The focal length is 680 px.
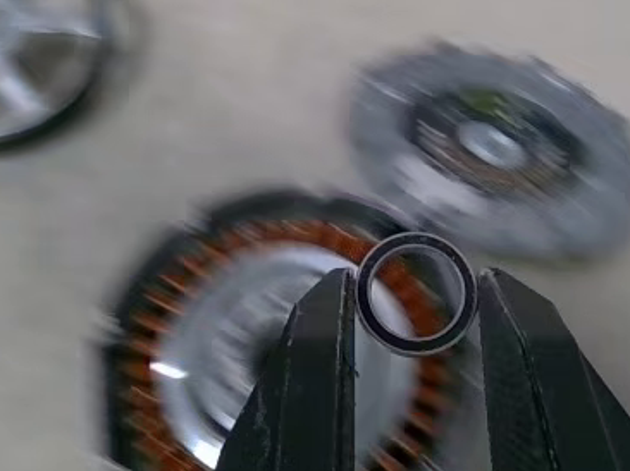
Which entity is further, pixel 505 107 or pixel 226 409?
pixel 505 107

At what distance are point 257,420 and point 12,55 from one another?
0.599 ft

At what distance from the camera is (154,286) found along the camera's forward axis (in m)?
0.170

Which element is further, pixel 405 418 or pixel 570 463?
pixel 405 418

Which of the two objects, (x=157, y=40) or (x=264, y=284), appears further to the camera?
(x=157, y=40)

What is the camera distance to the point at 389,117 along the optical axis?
192 millimetres

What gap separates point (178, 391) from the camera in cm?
15.8

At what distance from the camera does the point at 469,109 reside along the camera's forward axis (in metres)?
0.203

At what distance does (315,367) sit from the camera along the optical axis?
7.8cm

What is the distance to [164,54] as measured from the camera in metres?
0.234

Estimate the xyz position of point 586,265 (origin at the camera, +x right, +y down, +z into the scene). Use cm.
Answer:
(7.6, 0.8, 18.8)

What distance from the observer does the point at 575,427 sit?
70mm

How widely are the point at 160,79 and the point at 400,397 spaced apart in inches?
5.42

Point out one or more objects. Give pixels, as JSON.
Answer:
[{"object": "small black ring", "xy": [413, 241]}]

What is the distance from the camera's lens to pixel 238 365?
160 mm

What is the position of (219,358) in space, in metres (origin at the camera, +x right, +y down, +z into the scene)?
(-0.022, 0.028, 0.161)

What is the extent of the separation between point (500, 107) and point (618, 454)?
152 millimetres

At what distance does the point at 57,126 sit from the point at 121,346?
0.303 feet
